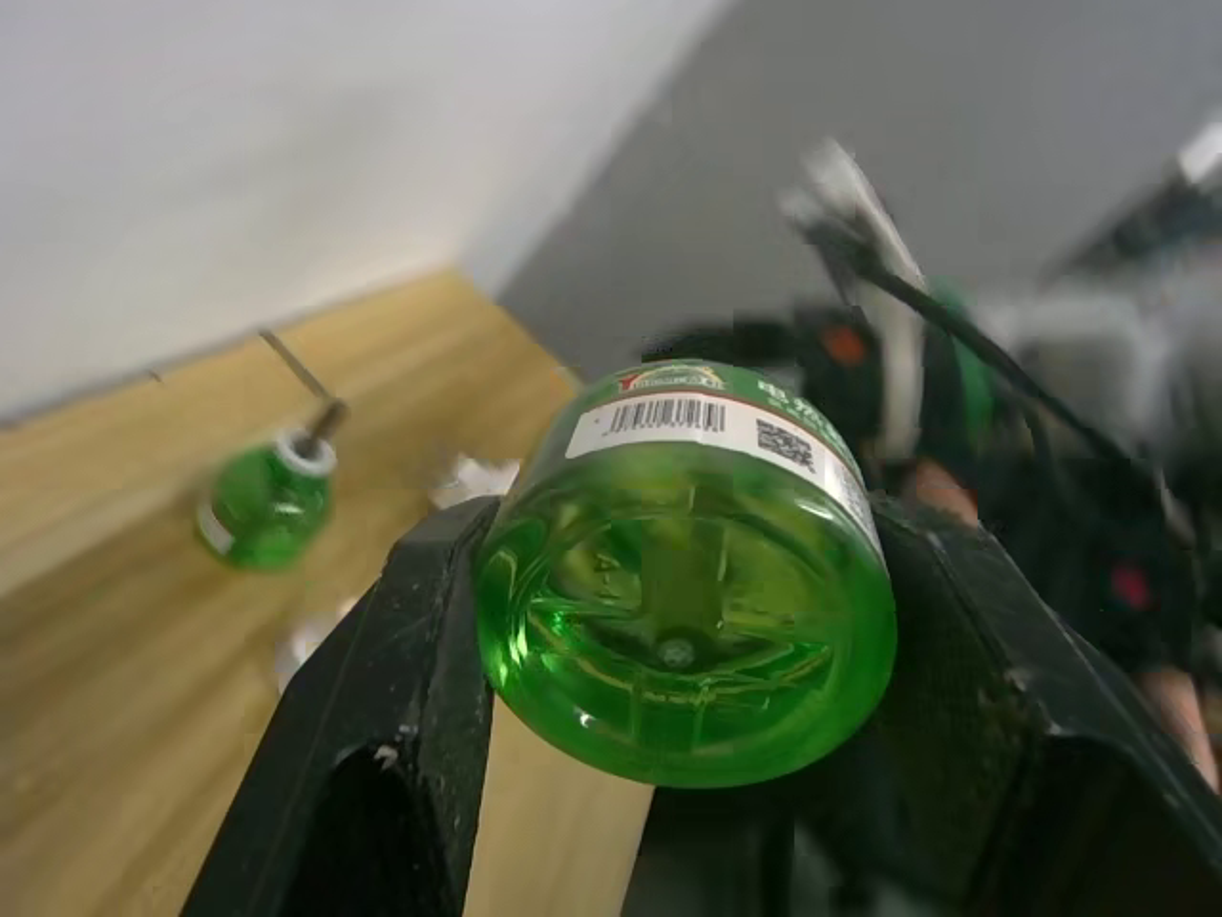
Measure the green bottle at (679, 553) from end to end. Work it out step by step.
Real size ≈ 5.0 cm
Edges: (661, 364), (703, 788)
Size in pixels = √((703 - 661)² + (788 - 364)²) = 426 px
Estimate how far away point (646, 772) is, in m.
0.09
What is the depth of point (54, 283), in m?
0.24
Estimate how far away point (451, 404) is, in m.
0.47
